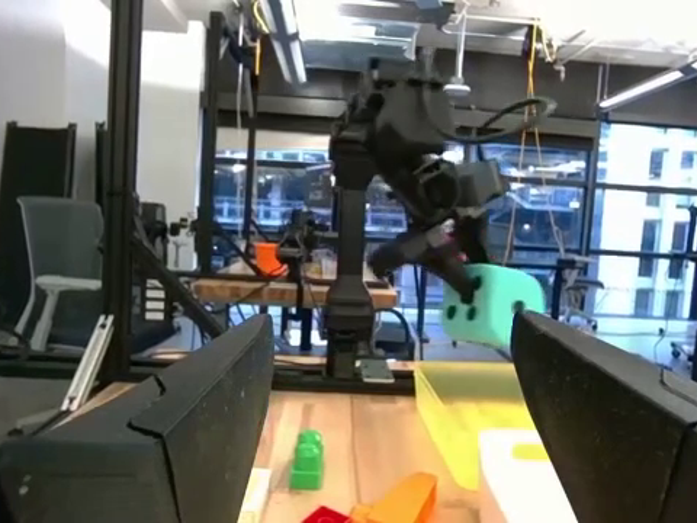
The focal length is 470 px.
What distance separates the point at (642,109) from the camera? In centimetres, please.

About 434.0 centimetres

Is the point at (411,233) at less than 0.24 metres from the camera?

No

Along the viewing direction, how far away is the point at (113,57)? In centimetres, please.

About 70.5 centimetres

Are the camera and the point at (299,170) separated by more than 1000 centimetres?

No

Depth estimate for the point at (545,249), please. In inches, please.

About 169.2 inches

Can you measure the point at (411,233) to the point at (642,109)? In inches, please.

About 193.6 inches

